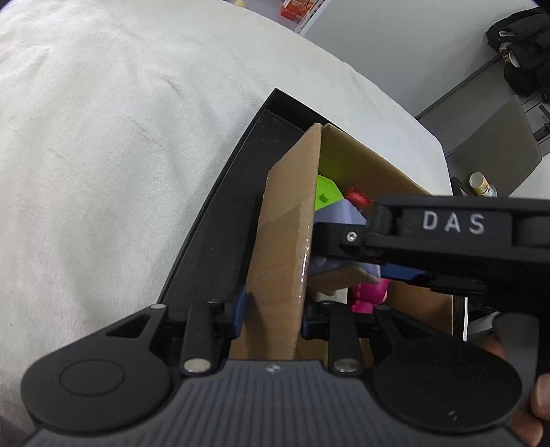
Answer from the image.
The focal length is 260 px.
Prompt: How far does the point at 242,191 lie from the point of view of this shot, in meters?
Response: 0.228 meters

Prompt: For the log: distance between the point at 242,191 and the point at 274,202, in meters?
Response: 0.060 meters

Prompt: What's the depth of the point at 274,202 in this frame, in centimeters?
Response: 17.8 centimeters

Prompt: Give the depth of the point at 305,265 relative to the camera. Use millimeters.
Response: 114 millimeters

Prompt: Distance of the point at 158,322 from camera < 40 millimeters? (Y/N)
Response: N

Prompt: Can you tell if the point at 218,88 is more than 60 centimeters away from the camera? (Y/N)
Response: N

